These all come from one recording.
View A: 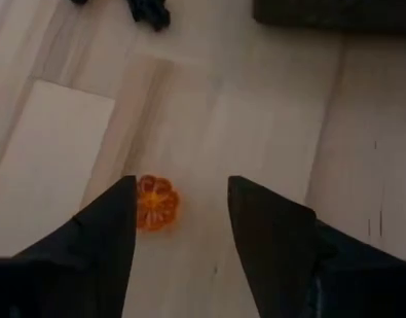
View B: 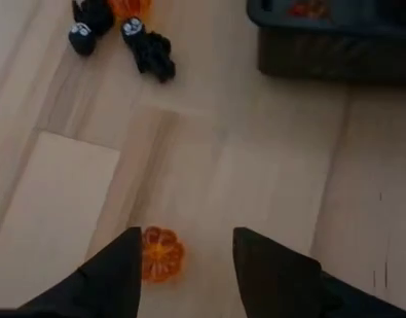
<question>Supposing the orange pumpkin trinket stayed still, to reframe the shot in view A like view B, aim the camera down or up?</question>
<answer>up</answer>
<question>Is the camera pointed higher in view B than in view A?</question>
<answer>yes</answer>
